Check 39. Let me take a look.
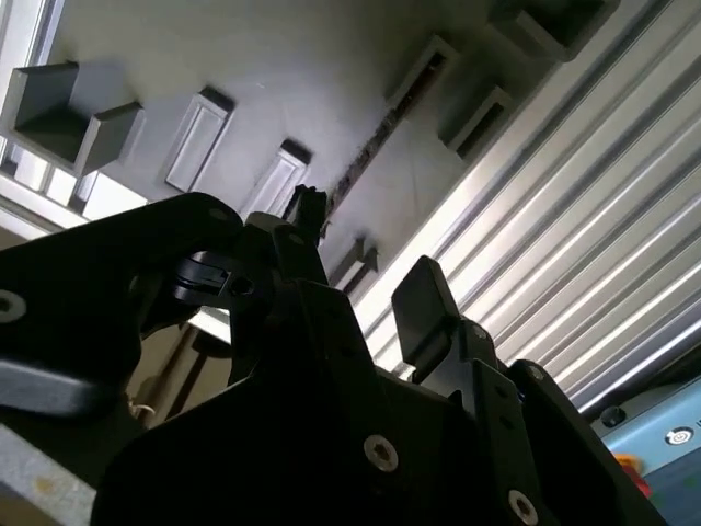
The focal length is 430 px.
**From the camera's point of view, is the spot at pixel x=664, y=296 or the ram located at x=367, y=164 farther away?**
the spot at pixel x=664, y=296

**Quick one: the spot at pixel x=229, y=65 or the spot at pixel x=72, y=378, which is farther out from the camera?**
the spot at pixel x=229, y=65

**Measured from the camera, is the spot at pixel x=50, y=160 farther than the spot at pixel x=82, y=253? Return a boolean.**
true

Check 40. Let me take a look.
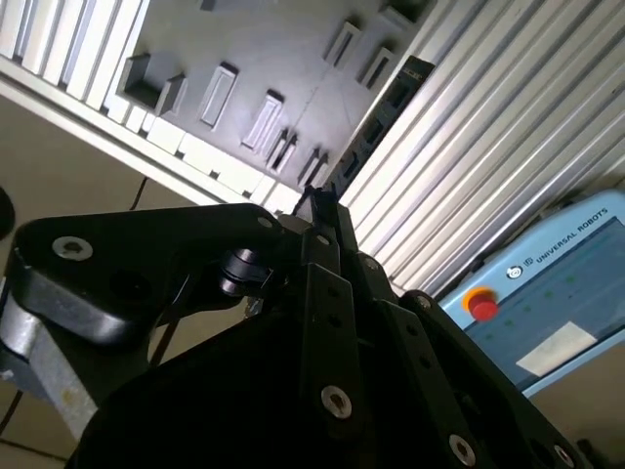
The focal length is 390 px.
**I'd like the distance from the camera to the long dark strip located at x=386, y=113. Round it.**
15 cm

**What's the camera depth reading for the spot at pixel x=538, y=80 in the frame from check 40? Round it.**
35 cm

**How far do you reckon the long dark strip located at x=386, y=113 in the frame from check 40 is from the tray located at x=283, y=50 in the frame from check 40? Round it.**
22 cm

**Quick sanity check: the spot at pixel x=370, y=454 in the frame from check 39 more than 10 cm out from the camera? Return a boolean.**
false

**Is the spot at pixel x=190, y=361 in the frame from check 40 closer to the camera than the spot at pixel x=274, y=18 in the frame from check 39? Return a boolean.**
true

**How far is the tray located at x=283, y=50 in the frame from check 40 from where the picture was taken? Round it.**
34 cm

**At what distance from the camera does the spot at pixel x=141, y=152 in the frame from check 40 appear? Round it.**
40 cm

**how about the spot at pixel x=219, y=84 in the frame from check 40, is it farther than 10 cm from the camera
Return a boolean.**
true

